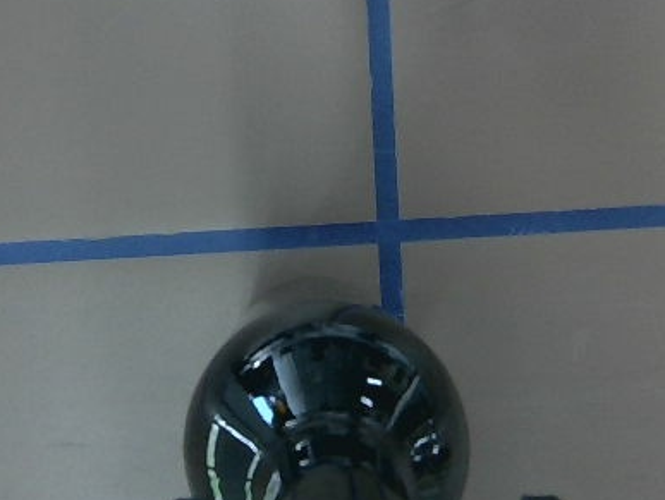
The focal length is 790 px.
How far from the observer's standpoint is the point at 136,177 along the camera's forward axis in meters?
0.343

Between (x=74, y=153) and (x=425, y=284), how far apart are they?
0.163 meters

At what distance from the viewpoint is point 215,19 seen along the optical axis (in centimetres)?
34.2

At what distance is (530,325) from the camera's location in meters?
0.353

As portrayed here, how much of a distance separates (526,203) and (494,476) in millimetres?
122

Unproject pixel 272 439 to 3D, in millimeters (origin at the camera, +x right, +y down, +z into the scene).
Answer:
(-14, 43, 182)

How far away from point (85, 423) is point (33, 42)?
0.549 feet

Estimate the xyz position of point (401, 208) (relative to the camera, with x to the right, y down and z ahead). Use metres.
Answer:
(0.030, -0.018, 0.349)

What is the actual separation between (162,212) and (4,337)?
8.8 centimetres

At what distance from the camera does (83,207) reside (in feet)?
1.122

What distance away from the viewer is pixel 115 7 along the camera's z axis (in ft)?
1.116

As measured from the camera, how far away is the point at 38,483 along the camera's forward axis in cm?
34.4

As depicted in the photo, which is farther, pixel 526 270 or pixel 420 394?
pixel 526 270

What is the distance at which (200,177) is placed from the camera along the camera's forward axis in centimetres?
34.4

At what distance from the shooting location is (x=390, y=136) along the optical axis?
0.348m

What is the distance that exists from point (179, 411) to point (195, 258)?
0.067 m

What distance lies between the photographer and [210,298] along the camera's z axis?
0.346 metres

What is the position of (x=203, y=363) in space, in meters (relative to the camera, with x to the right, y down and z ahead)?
(-0.056, 0.050, 0.346)

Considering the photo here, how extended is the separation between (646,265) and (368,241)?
0.123 metres

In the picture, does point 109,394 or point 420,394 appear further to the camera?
point 109,394

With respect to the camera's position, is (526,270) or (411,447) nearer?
(411,447)
